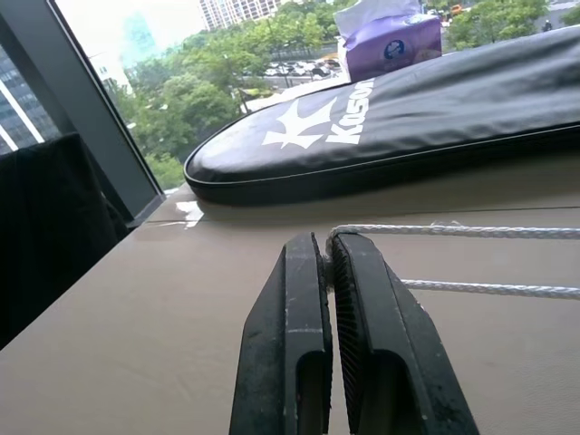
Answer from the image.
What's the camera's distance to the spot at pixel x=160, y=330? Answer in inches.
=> 8.4 inches
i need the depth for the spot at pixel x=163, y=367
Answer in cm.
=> 18.8 centimeters
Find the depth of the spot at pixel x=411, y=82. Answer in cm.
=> 30.4 centimeters
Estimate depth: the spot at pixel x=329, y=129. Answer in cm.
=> 29.4 centimeters
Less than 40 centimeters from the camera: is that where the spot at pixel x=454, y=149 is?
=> Yes
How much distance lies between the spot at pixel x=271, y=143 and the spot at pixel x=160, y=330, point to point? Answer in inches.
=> 6.9 inches
